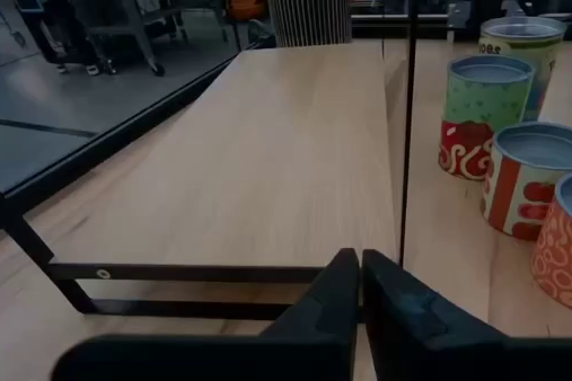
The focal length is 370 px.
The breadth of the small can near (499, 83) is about 2.2 inches.
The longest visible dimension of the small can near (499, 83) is 3.9 inches.
